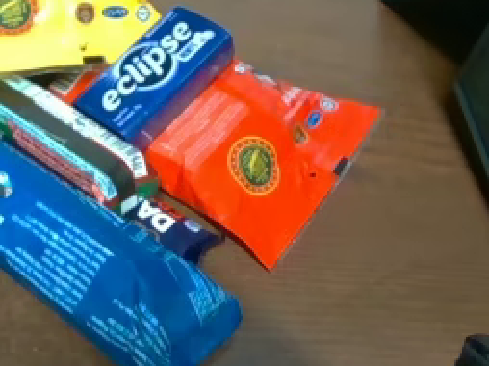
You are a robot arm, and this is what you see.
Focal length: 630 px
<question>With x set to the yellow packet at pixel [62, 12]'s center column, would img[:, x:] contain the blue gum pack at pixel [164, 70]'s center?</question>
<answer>Yes.</answer>
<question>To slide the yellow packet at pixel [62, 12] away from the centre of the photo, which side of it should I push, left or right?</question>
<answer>Right.</answer>
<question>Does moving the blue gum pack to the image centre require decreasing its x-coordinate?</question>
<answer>No.</answer>
